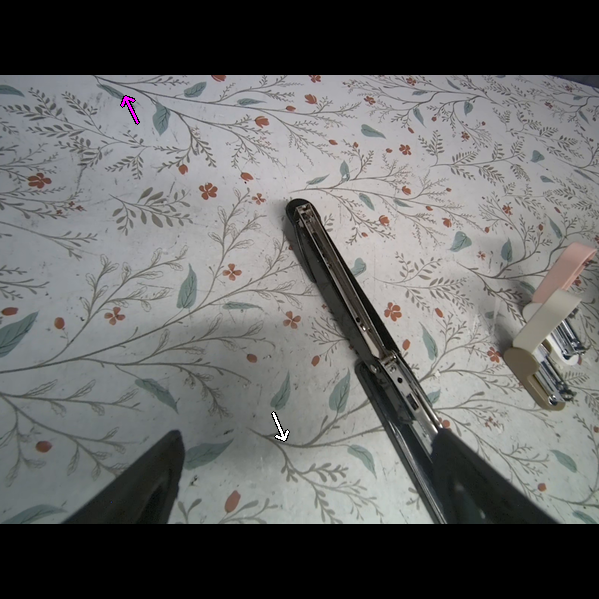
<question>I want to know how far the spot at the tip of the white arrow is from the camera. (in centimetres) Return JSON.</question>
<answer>{"answer_cm": 17.9}</answer>
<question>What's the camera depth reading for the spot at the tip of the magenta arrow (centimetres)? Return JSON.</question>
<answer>{"answer_cm": 25.3}</answer>
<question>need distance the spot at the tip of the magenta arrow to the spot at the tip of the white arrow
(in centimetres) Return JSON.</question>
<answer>{"answer_cm": 32.9}</answer>
